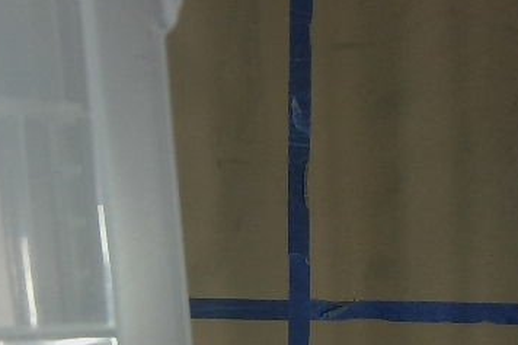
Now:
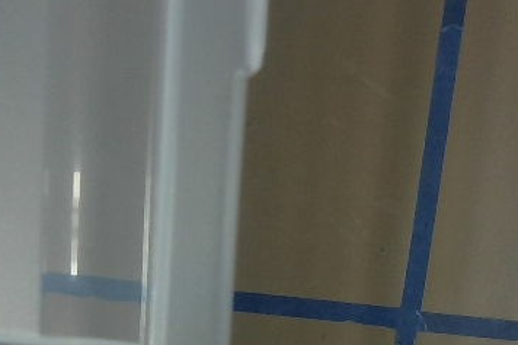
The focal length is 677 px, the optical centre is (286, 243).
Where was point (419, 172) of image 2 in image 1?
out of view
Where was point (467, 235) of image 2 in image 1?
out of view
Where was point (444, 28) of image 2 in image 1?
out of view
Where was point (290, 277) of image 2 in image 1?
out of view
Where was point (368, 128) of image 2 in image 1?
out of view
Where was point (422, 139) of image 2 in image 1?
out of view
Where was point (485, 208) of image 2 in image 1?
out of view
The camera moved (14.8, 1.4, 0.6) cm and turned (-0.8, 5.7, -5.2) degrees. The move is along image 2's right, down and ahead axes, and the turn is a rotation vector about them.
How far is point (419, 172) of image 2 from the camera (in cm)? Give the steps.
In image 1: out of view, so can't triangulate
Depth ≈ 31.5 cm
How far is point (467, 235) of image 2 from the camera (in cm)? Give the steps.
In image 1: out of view, so can't triangulate
Depth ≈ 32.1 cm
